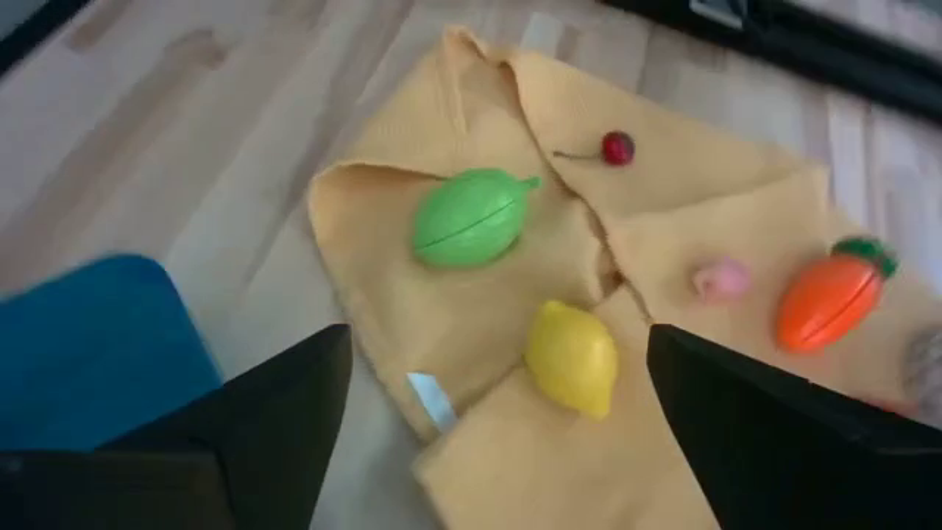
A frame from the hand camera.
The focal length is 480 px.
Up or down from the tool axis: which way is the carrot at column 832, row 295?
In the gripper frame, the vertical direction toward the carrot at column 832, row 295 is down.
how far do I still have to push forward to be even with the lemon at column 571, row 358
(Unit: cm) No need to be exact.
Ignoring sideways offset, the lemon at column 571, row 358 is ahead of the fingertips along the gripper's axis by 10 cm.
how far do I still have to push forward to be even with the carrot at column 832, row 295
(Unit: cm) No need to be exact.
Ignoring sideways offset, the carrot at column 832, row 295 is ahead of the fingertips along the gripper's axis by 15 cm.
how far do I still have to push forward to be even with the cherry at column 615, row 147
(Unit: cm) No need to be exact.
Ignoring sideways offset, the cherry at column 615, row 147 is ahead of the fingertips along the gripper's axis by 23 cm.
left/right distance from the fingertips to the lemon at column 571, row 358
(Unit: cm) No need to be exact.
Compared with the fingertips, the lemon at column 571, row 358 sits off to the side by 4 cm to the right.
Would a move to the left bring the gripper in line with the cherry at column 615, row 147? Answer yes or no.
no
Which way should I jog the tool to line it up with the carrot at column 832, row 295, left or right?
With the gripper as reference, the carrot at column 832, row 295 sits to the right.
